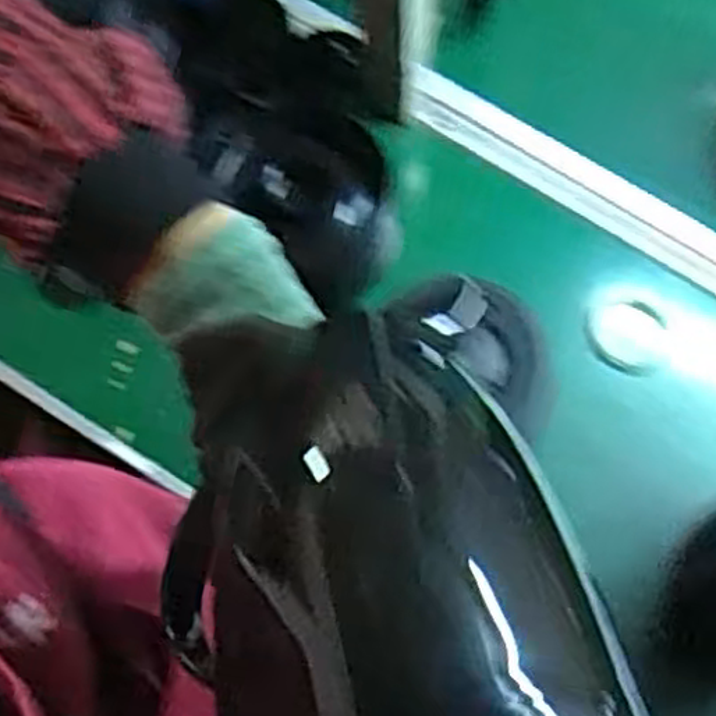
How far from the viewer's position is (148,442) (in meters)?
0.661

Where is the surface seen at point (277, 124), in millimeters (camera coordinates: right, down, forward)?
(-54, -160, 703)

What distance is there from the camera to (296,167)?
27.30 inches

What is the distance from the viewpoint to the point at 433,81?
737 mm

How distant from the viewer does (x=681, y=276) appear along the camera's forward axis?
692 millimetres

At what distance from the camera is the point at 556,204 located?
0.717m

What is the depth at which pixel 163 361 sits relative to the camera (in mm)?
683

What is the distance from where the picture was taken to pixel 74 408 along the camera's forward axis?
2.207 ft

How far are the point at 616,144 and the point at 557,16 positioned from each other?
107 millimetres

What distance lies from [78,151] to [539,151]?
16.72 inches

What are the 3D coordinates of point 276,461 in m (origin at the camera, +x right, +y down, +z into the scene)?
(-0.034, 0.045, 0.407)

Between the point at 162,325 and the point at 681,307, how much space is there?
0.425m

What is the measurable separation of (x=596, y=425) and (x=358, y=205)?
229 mm

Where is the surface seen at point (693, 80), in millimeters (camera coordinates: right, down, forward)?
(256, -208, 743)

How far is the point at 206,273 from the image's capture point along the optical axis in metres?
0.392

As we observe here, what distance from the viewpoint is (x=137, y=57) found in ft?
1.329
